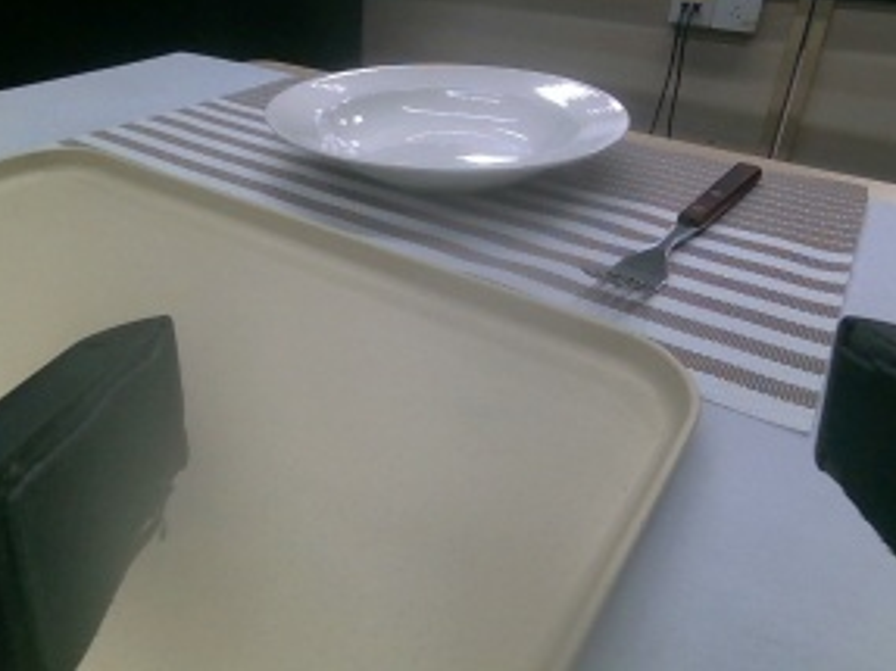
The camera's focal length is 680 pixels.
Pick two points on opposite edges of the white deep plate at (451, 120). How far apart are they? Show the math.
Real span ≈ 19.4 cm
Edges: (273, 127), (625, 127)
Span in pixels = 625 - 273 = 352 px
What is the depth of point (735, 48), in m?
1.41
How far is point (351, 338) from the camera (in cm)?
25.1
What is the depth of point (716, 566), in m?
0.17
